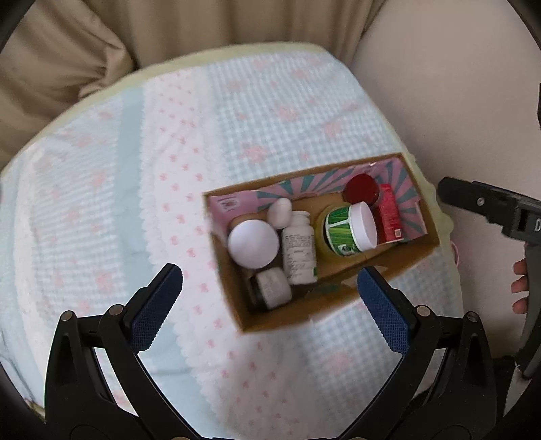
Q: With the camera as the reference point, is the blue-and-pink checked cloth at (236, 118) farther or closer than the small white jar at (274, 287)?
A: farther
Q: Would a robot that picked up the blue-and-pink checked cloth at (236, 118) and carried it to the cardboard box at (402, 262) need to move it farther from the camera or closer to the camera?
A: closer
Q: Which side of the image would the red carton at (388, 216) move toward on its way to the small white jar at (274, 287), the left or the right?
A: left
